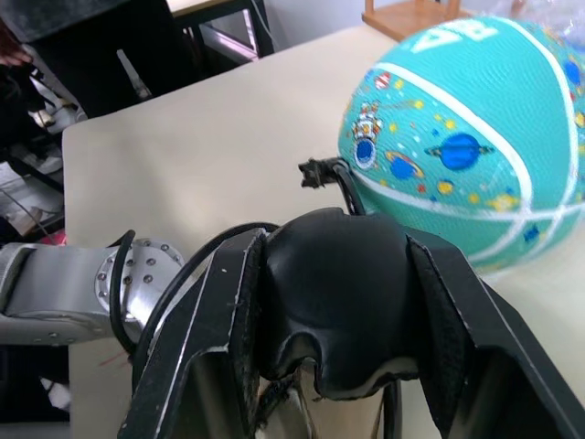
Tell me: point (224,213) or point (241,312), which is nearer the camera? Closer: point (241,312)
Do you think point (409,362) or point (355,138) is closer to the camera? Point (409,362), it seems.
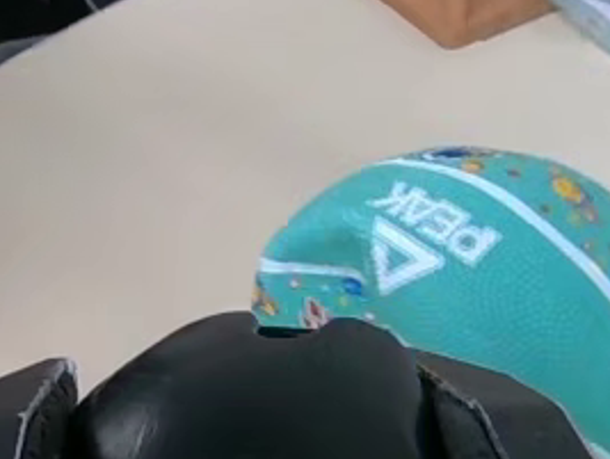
Tell me: point (339,284) or point (131,428), which is nearer the camera? Closer: point (131,428)
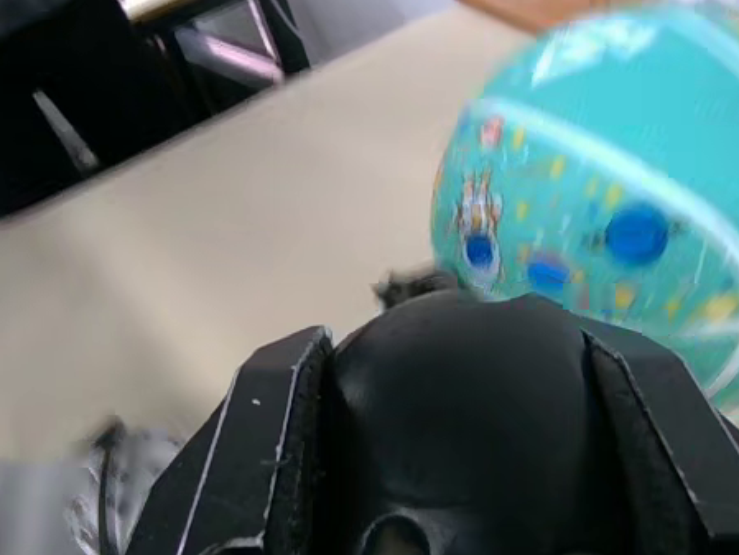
Tell me: point (542,541) or point (506,198), which is nearer the camera? Closer: point (542,541)
